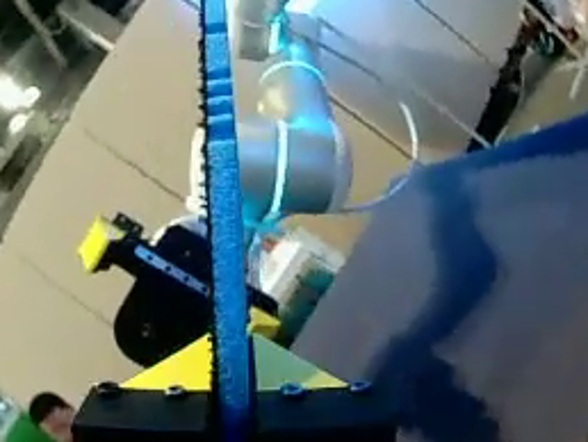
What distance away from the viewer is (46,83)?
20.171 ft

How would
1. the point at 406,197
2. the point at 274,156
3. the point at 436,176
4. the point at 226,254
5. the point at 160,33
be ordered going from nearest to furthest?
the point at 226,254
the point at 274,156
the point at 436,176
the point at 406,197
the point at 160,33

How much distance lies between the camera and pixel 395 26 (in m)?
2.38

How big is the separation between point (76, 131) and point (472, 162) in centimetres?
197.4

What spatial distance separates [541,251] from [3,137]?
746.4 cm

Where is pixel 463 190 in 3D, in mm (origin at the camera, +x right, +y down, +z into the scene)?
(300, -47, 814)

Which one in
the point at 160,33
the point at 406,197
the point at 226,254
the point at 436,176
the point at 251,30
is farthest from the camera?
the point at 160,33

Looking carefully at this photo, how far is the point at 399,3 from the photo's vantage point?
2.38 m

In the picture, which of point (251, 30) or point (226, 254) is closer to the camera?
point (226, 254)

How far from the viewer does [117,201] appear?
2.25 m

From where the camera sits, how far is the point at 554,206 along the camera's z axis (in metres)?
0.55

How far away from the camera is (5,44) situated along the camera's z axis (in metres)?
5.36

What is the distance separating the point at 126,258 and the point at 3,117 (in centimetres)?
731.6

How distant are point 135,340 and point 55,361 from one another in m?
2.41

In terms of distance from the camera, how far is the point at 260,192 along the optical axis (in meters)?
0.51

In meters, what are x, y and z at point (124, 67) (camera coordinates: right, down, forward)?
(-0.822, -0.739, 2.151)

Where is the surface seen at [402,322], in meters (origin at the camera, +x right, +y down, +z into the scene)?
(0.172, 0.162, 0.739)

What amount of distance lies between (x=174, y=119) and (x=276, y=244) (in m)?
0.78

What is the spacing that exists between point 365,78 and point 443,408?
2014 millimetres

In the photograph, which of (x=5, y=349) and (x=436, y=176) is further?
(x=5, y=349)

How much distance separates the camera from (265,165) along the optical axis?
50.1 centimetres

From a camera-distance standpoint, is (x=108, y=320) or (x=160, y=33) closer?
(x=160, y=33)

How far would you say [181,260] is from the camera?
347 millimetres
